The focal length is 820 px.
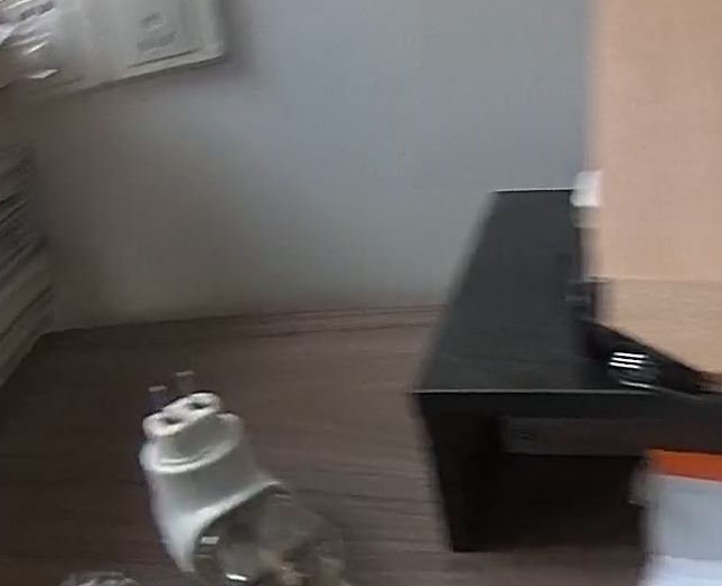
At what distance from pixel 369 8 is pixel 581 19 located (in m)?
0.116

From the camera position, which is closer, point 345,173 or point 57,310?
point 345,173

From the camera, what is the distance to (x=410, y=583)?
0.309 metres

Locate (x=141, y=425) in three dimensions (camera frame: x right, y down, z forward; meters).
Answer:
(-0.125, 0.069, 0.460)

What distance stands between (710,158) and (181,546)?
25.2 centimetres

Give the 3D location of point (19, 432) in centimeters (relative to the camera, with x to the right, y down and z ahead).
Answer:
(-21.6, 7.3, 49.0)

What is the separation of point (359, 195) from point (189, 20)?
15.4 centimetres

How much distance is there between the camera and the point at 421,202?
0.501 metres

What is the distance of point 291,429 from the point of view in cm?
42.4

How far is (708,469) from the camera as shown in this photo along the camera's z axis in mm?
265

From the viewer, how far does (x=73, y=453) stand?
452mm

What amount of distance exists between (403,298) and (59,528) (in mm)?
252

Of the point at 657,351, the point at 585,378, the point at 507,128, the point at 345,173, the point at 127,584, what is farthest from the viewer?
the point at 345,173

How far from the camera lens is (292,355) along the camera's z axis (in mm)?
494

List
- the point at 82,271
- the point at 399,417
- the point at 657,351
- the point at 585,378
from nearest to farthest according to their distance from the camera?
the point at 657,351
the point at 585,378
the point at 399,417
the point at 82,271

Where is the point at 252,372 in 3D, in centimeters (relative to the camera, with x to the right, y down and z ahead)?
(-6.3, 4.4, 48.5)

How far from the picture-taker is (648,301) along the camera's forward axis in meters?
0.259

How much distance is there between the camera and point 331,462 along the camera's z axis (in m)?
0.391

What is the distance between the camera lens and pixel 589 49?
0.429 metres

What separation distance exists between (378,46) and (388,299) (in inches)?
6.36

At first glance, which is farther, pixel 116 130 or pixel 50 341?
pixel 50 341

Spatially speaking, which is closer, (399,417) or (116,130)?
(399,417)

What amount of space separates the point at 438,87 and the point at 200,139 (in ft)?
0.507
